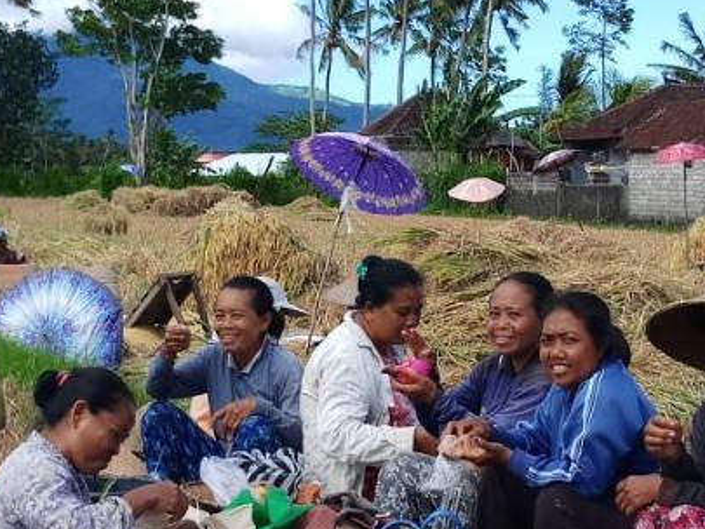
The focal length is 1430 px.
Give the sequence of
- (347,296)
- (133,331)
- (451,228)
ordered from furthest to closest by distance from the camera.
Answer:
1. (451,228)
2. (133,331)
3. (347,296)

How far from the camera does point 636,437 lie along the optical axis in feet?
12.6

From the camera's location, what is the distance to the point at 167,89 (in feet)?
160

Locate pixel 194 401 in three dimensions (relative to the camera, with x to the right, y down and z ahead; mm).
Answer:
(-625, 543, 5676)

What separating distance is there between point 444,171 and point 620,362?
28.7 metres

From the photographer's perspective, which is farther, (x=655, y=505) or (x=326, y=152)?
(x=326, y=152)

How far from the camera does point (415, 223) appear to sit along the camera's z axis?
11.3 meters

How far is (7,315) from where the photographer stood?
26.3 ft

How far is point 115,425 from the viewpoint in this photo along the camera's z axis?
355 cm

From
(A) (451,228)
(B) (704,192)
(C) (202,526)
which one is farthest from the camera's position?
(B) (704,192)

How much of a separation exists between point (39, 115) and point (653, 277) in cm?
4100

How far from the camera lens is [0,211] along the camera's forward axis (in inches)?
959

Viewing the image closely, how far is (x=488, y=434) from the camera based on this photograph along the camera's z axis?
12.8 ft

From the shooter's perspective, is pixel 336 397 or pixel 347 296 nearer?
pixel 336 397

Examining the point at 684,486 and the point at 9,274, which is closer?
the point at 684,486

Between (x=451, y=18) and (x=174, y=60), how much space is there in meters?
9.95

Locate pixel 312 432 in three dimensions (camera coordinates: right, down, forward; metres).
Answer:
(-0.13, 0.54, 4.61)

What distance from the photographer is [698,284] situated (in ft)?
34.1

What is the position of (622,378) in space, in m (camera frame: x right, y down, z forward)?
(0.74, 0.31, 3.87)

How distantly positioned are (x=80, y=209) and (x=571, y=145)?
2012 cm

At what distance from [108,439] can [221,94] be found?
44.5 metres

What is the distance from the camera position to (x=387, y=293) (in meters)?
4.62

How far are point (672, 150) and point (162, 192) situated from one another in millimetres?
9849
